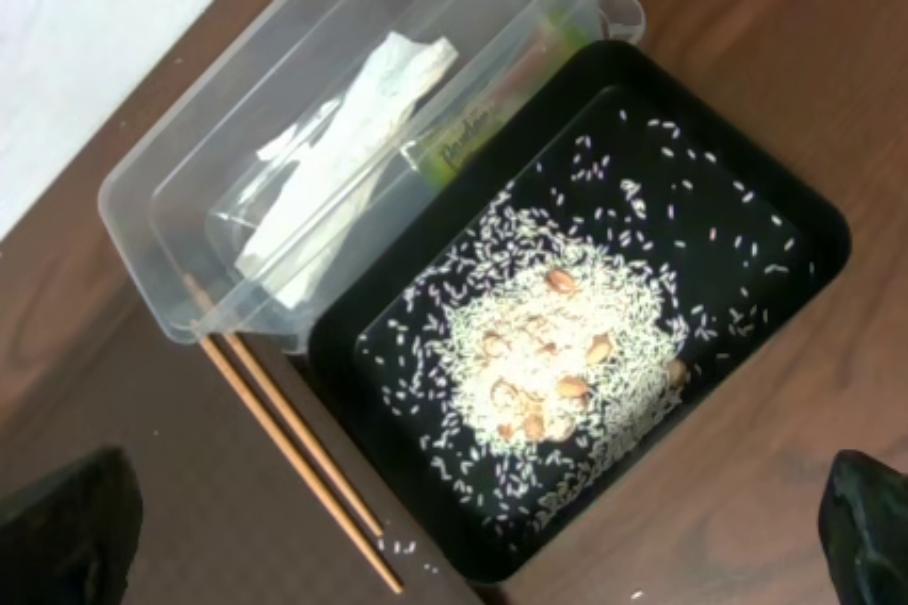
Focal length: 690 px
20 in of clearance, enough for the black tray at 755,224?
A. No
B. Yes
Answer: B
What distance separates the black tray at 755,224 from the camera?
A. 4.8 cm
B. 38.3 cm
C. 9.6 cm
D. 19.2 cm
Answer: B
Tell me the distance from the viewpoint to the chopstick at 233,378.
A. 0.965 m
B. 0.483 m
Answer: B
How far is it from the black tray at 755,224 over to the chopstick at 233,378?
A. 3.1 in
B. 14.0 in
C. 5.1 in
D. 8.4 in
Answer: B
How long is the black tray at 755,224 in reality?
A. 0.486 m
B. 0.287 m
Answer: B
